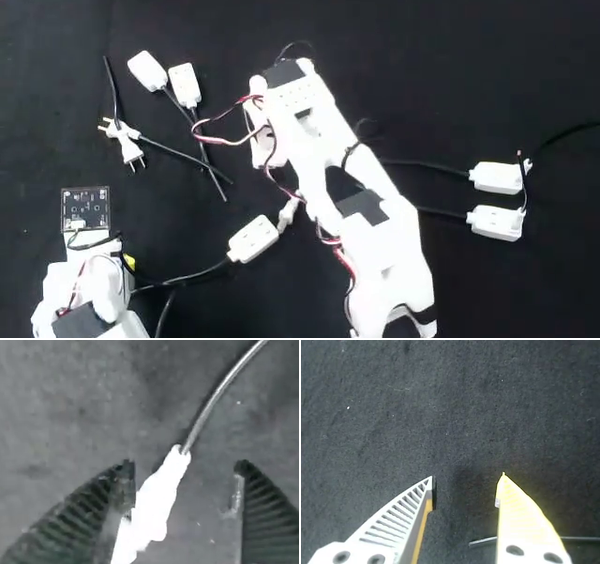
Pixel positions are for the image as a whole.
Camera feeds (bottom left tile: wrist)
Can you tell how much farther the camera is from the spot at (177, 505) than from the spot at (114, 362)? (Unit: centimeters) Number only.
5.8
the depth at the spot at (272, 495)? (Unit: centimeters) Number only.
10.5
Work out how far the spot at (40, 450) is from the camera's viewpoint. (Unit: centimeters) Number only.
14.2
